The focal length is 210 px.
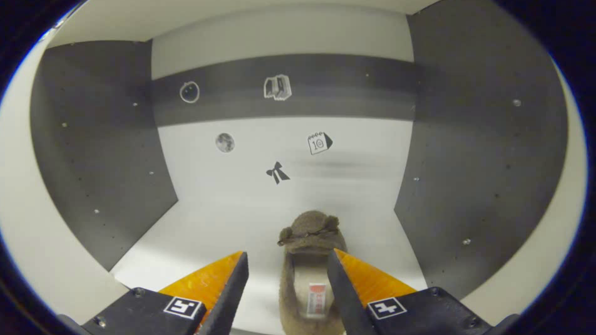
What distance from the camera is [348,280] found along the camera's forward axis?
0.322 ft

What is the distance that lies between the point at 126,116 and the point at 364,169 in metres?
0.451

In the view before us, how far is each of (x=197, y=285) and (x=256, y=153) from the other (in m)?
0.299

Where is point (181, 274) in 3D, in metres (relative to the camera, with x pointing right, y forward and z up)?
(-0.173, 0.221, -0.181)

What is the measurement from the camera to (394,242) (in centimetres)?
29.4

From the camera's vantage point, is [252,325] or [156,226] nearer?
[252,325]

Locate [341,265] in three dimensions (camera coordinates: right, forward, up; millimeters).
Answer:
(30, 118, -74)

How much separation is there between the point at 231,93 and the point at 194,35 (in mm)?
173

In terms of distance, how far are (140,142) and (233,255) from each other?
1.072 feet

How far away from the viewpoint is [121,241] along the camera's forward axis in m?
0.218

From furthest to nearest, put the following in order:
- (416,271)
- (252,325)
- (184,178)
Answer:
(184,178) → (416,271) → (252,325)

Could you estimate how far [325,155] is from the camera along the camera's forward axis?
35.4 cm

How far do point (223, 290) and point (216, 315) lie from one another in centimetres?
2.2

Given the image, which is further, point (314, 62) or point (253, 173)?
point (253, 173)

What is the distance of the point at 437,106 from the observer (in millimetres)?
224

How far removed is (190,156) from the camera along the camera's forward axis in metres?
0.369

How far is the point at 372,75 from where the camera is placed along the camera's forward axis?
0.288 meters

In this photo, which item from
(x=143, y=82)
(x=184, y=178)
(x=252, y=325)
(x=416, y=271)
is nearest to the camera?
(x=252, y=325)

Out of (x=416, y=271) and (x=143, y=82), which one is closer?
(x=416, y=271)

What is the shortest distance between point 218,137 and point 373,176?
0.304m

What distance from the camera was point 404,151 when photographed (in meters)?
0.334

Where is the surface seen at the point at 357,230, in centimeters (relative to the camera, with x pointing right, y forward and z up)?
(10.9, 33.6, -12.9)

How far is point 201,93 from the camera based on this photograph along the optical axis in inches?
12.50
